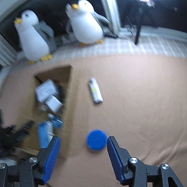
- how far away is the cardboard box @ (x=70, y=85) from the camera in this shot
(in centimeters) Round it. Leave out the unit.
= 28
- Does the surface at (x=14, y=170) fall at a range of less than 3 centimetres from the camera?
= No
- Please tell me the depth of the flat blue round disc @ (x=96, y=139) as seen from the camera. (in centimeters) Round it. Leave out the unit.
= 25
